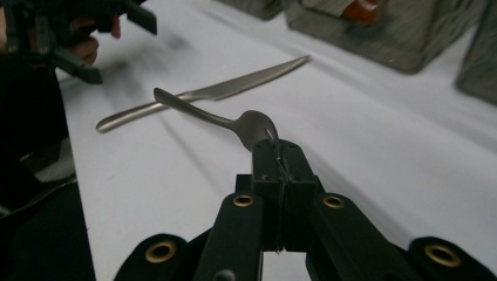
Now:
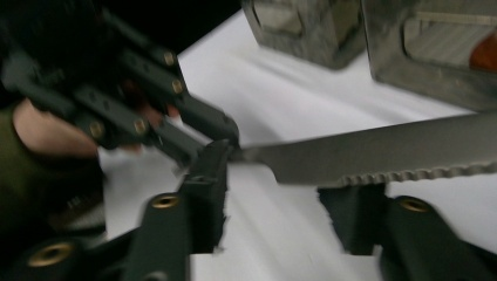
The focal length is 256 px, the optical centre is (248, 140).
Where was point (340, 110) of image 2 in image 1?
[261, 47]
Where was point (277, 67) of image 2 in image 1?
[222, 16]
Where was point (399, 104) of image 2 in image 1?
[299, 43]
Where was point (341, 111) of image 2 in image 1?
[261, 48]
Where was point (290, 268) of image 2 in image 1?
[207, 141]
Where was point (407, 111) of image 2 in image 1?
[302, 47]
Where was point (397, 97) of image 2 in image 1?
[300, 39]
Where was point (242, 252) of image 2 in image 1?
[176, 137]
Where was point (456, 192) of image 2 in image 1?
[314, 92]
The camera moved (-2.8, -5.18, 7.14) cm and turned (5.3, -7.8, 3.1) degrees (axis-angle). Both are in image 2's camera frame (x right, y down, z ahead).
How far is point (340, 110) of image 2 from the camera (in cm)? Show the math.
Match in image 1: (261, 47)
Lens distortion: small
Without the rotation = (261, 47) rotated by (-5.3, 7.8, -3.1) degrees = (291, 70)
Parallax in x = 291 − 340 = -49 px
Pixels from centre = 291 − 248 = 43 px
Depth = (focal length × move right − pixels from centre × move ahead) / parallax = (256 × (-2.8) − 43 × 7.14) / (-49) = (-716.8 − 307.02) / (-49) = -1023.82 / (-49) = 20.9 cm
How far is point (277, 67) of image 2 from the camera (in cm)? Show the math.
Match in image 1: (222, 16)
Lens distortion: small
Without the rotation = (222, 16) rotated by (-5.3, 7.8, -3.1) degrees = (252, 45)
Parallax in x = 252 − 277 = -25 px
Pixels from centre = 252 − 248 = 4 px
Depth = (focal length × move right − pixels from centre × move ahead) / parallax = (256 × (-2.8) − 4 × 7.14) / (-25) = (-716.8 − 28.56) / (-25) = -745.36 / (-25) = 29.8 cm
